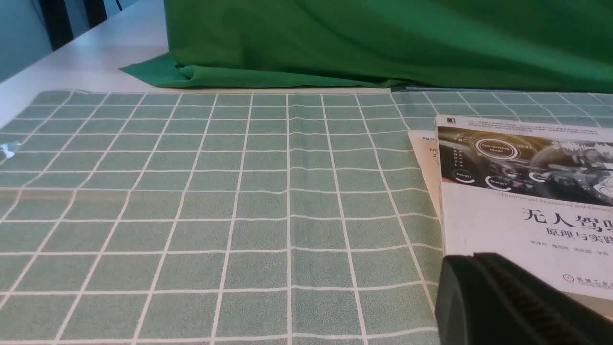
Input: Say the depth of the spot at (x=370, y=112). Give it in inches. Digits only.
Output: 22.0
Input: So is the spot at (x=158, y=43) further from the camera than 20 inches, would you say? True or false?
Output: true
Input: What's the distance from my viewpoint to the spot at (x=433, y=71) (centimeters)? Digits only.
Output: 61.6
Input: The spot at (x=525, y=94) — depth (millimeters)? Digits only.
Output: 621
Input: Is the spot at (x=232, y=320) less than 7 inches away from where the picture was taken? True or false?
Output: false
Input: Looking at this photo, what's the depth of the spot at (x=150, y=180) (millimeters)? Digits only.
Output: 418
